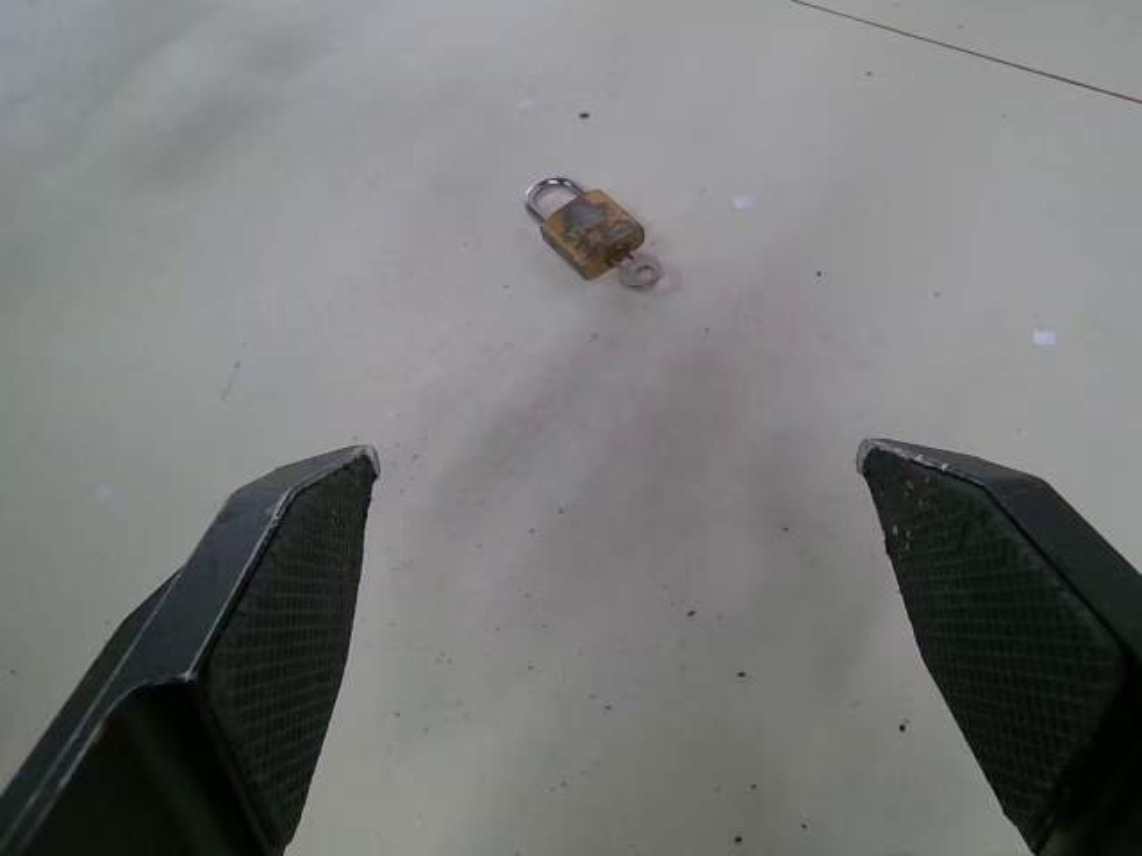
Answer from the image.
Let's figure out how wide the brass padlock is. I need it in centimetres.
2.2

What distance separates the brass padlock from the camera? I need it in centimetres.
19.5

